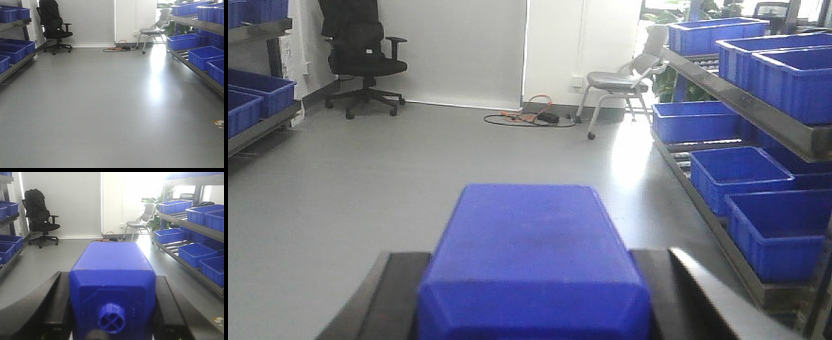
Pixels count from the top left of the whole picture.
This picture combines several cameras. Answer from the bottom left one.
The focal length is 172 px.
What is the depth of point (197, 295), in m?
1.862
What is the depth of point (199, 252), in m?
2.090
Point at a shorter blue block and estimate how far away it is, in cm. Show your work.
Location: (112, 274)
Opposite edges: (69, 290), (155, 290)
Apparent span = 155 - 69 = 86 px
Real span ≈ 3.9 cm
Distance from the camera = focal length · real span / apparent span = 172 · 3.9 / 86 = 7.8 cm
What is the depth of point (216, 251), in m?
1.843
